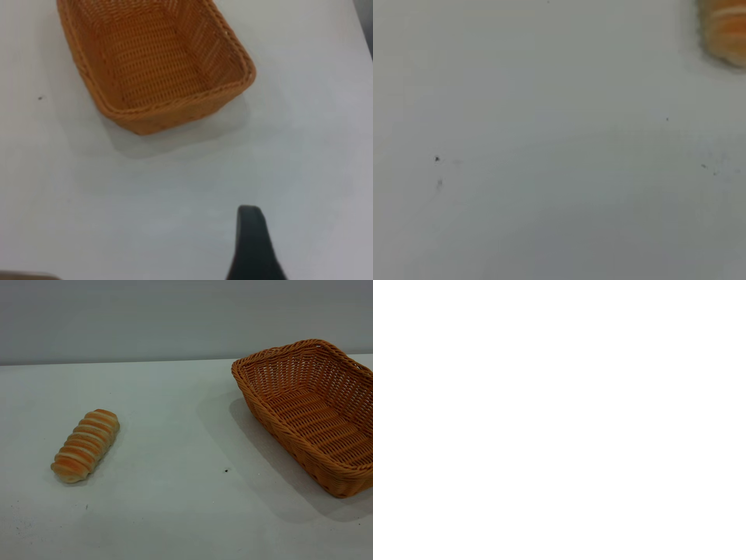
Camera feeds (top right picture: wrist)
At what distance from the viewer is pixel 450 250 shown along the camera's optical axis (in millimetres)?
465

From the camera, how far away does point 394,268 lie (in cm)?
46.4

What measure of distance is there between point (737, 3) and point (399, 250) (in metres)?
0.293

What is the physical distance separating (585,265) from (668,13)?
0.720ft

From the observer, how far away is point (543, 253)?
0.454 meters

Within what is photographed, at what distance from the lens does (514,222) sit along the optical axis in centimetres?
46.9

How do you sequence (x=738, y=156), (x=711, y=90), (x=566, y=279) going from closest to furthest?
(x=566, y=279)
(x=738, y=156)
(x=711, y=90)

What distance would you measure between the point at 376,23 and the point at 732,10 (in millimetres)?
283

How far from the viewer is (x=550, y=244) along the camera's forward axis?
0.457 metres

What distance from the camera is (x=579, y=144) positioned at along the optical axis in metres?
0.495

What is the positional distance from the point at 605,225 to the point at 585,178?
0.132 ft

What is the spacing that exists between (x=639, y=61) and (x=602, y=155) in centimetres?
8.6

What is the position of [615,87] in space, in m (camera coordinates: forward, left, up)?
(0.516, -0.042, 0.040)

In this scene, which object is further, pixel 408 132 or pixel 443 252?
pixel 408 132

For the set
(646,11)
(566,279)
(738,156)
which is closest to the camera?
(566,279)

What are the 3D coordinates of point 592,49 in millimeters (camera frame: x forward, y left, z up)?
(537, -26, 70)

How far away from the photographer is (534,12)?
22.15 inches

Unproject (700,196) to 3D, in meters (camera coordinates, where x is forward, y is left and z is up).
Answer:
(0.461, -0.097, -0.039)

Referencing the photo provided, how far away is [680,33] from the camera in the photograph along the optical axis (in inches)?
21.05

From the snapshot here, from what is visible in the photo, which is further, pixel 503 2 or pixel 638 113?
pixel 503 2

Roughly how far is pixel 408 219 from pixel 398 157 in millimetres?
51

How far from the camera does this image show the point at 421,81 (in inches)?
21.30

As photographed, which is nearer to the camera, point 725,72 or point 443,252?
point 443,252
